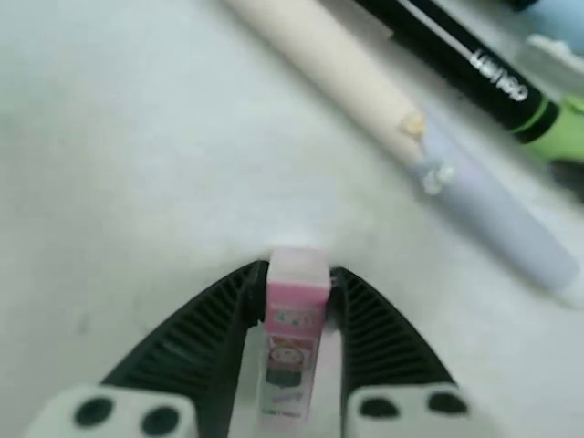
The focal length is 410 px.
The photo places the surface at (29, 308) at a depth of 0.154 m.
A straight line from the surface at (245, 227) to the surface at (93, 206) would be 0.050 m long.
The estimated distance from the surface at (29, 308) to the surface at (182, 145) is 0.090 m.
